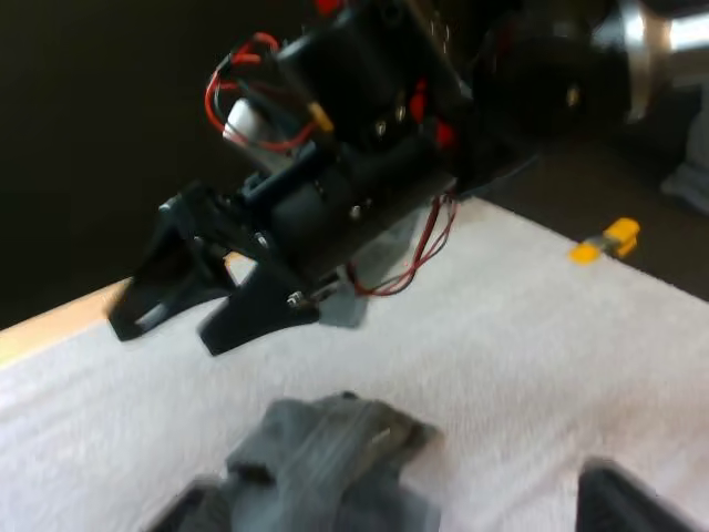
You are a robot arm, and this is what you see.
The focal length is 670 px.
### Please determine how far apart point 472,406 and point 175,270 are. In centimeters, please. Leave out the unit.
32.4

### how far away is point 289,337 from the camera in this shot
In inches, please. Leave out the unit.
25.8

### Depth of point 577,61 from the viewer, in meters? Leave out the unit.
0.324

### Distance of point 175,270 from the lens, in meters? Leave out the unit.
0.350

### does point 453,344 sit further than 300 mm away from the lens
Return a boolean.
true

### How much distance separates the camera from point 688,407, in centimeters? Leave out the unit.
59.3

